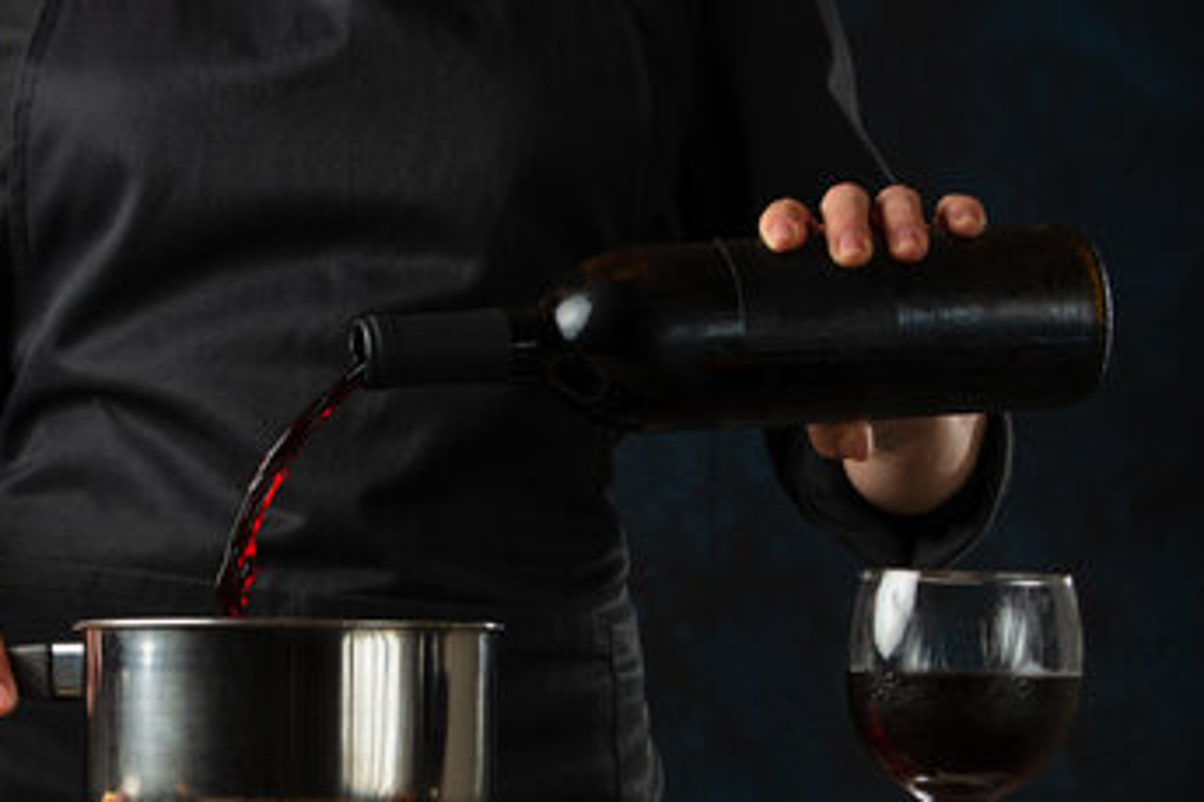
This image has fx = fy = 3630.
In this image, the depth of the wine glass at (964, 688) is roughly 140.0 cm.
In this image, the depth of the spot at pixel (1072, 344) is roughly 150.5 cm.
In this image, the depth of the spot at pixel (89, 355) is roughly 182.1 cm.
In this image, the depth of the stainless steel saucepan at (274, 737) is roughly 130.0 cm.
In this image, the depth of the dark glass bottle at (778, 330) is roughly 146.7 cm.
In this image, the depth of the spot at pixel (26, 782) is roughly 181.3 cm.
